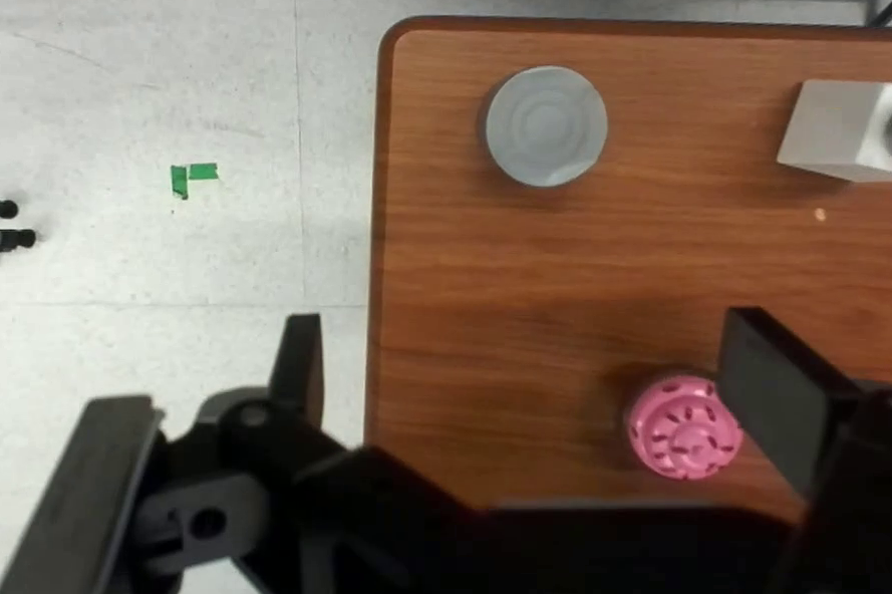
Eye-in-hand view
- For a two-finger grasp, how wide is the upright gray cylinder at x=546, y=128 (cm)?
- Somewhere near 4.4 cm.
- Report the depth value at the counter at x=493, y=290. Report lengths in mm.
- The camera is 341 mm from the counter at x=493, y=290.
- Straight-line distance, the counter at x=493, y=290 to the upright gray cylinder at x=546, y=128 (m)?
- It comes to 0.096 m.
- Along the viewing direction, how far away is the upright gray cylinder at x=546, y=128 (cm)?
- Roughly 26.8 cm.
